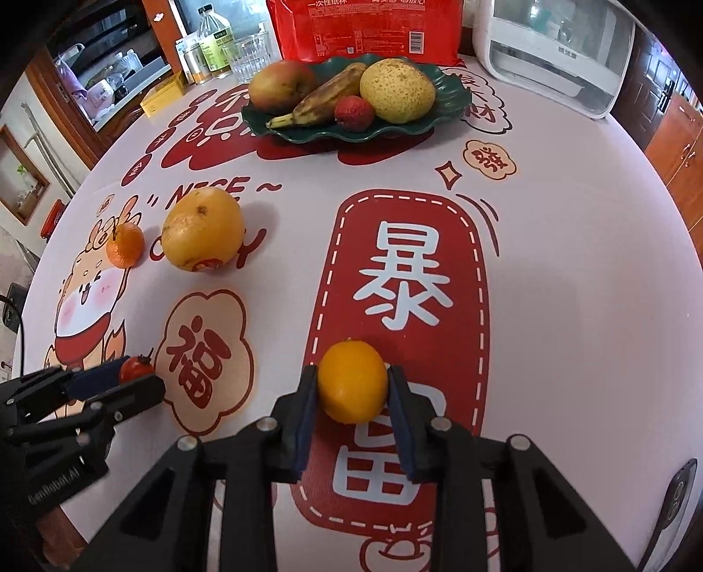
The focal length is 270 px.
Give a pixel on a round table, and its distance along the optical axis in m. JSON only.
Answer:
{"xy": [571, 247], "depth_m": 0.147}

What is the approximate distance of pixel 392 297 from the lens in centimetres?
14.5

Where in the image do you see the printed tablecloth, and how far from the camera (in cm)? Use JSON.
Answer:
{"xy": [549, 247], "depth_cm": 14.8}

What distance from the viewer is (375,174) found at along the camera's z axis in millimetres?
183

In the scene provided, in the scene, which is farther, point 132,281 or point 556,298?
point 132,281

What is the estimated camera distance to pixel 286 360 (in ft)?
0.450

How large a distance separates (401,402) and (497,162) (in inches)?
8.23

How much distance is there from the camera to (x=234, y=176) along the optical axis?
20.2 centimetres

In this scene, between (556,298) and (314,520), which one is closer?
(314,520)

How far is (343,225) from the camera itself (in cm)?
16.7

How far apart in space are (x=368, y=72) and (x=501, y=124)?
0.500 feet

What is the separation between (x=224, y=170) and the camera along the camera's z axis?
208 mm

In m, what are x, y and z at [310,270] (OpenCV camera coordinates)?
(-0.025, -0.019, 0.156)

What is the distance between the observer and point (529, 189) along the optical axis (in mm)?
169

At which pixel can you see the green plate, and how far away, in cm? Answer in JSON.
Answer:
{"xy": [448, 95], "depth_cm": 20.1}

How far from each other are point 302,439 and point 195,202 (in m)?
0.131

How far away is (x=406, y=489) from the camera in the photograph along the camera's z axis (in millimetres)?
106

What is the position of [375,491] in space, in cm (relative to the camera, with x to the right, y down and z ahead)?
(1.1, 9.2, 10.8)

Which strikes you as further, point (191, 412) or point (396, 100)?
point (396, 100)

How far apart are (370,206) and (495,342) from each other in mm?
116

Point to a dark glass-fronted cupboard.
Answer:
(103, 31)
